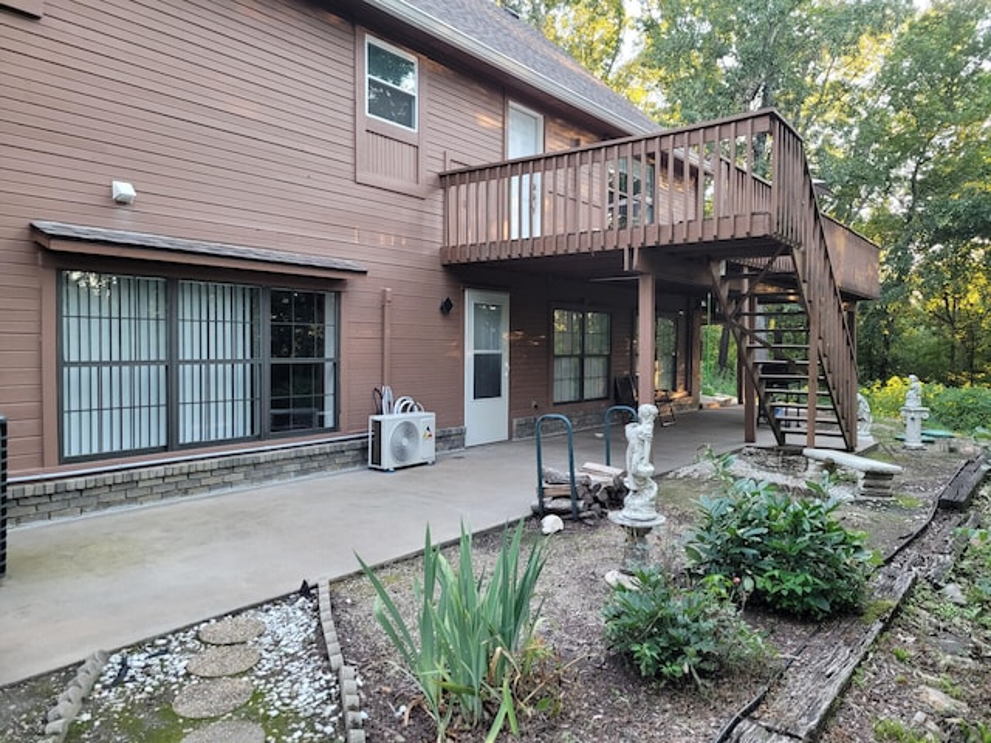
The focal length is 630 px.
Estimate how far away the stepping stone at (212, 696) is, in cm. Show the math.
Edges: (171, 703), (252, 694)
Physical size ≈ 31.4 cm
Size in pixels = sqrt((252 - 171)^2 + (703 - 694)^2) = 81 px
Distance from the camera = focal length * physical size / size in pixels = 630 * 31.4 / 81 = 244.2 cm
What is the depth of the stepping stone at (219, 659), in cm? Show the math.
Edges: (187, 664), (259, 658)
Physical size ≈ 31.3 cm
Size in pixels = sqrt((259 - 187)^2 + (664 - 658)^2) = 72 px
Distance from the camera = focal length * physical size / size in pixels = 630 * 31.3 / 72 = 273.9 cm
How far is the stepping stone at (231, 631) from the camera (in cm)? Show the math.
Edges: (198, 637), (265, 625)
Physical size ≈ 32.5 cm
Size in pixels = sqrt((265 - 198)^2 + (637 - 625)^2) = 68 px
Distance from the camera = focal length * physical size / size in pixels = 630 * 32.5 / 68 = 301.1 cm
